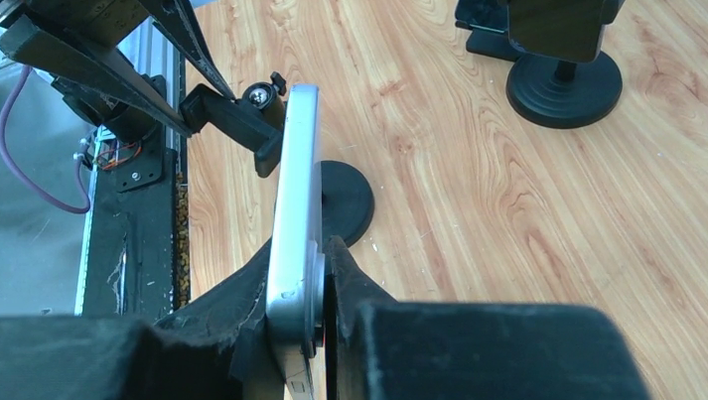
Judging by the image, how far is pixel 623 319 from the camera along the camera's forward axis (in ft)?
1.220

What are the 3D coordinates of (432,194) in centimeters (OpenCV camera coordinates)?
(8.2, -0.7, 46.0)

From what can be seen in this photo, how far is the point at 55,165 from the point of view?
60.8cm

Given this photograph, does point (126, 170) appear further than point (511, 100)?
Yes

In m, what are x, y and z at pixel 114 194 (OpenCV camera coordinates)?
(-0.323, -0.008, 0.552)

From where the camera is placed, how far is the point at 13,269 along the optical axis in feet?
1.749

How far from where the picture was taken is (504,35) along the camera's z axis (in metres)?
0.467

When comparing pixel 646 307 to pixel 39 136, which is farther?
pixel 39 136

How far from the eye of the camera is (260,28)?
0.648 meters

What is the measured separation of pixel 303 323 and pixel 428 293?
0.347m

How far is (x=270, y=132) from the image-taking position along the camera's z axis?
28.1 cm

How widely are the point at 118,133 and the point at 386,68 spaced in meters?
0.370

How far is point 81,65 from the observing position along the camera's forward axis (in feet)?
0.715

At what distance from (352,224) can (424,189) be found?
3.47 inches

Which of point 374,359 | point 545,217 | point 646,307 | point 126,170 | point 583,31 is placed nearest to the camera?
point 374,359

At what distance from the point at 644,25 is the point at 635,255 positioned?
28.2 cm

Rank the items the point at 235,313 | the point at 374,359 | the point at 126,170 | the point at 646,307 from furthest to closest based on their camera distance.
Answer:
the point at 126,170
the point at 646,307
the point at 235,313
the point at 374,359

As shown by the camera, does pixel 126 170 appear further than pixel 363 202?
Yes

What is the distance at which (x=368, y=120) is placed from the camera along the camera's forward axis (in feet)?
1.715

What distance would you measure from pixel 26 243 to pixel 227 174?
0.302 metres

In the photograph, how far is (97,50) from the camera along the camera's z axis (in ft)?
0.772

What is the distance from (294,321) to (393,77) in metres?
0.499

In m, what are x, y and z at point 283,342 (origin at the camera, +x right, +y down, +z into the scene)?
(-0.014, 0.029, 0.086)
